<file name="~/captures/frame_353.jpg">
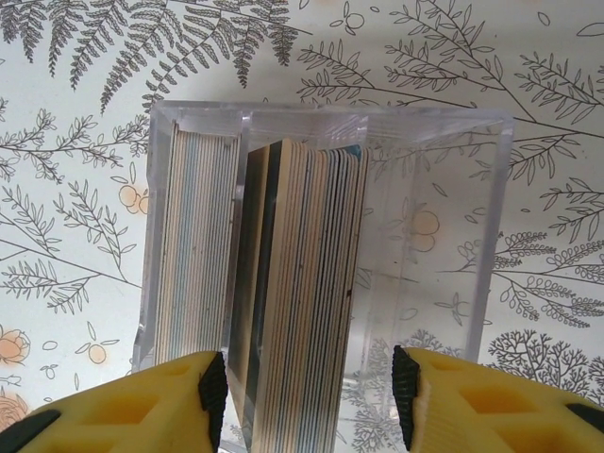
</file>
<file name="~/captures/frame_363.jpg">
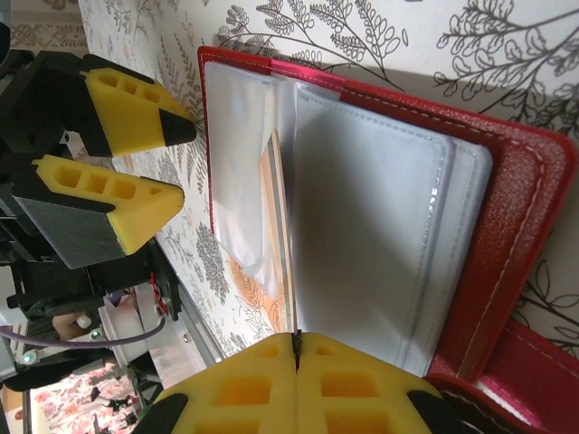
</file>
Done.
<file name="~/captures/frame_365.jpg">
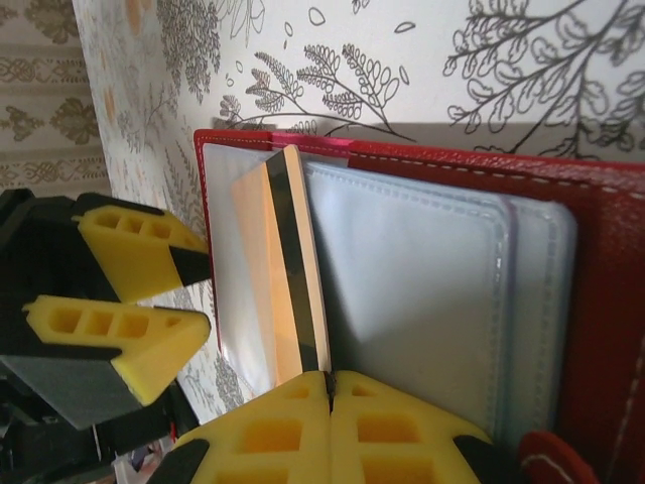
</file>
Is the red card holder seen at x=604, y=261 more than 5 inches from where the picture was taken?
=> No.
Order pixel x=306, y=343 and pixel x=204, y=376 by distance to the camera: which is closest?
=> pixel x=306, y=343
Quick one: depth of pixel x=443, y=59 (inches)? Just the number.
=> 2.6
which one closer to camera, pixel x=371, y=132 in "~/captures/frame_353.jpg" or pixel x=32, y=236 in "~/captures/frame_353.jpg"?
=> pixel x=371, y=132 in "~/captures/frame_353.jpg"
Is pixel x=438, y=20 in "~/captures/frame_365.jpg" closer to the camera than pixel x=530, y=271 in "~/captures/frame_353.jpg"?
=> Yes.
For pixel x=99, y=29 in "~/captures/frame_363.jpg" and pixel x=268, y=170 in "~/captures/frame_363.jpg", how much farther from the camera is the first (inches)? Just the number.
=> 11.3
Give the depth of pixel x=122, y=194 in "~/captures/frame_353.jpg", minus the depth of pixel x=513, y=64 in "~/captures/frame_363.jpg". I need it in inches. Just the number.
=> 4.0
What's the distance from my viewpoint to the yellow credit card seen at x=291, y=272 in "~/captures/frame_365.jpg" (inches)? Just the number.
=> 4.1
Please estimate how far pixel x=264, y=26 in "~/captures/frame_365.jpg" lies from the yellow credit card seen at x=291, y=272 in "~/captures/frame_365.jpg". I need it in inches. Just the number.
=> 2.8
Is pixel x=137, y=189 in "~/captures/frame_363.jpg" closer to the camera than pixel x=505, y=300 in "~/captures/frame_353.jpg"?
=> No.
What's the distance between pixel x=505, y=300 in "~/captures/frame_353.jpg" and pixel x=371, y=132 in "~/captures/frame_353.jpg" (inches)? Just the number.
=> 3.4
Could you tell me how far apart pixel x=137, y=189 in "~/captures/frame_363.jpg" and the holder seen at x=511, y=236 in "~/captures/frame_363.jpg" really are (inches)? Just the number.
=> 6.1
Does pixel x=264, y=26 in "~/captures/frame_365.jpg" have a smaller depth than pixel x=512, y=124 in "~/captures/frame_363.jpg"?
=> No.
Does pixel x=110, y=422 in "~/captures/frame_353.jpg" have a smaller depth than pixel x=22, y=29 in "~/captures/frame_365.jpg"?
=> Yes.
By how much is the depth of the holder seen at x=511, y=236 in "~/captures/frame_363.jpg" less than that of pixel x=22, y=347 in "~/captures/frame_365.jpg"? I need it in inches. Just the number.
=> 2.3
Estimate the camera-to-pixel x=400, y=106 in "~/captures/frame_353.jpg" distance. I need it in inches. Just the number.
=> 5.8
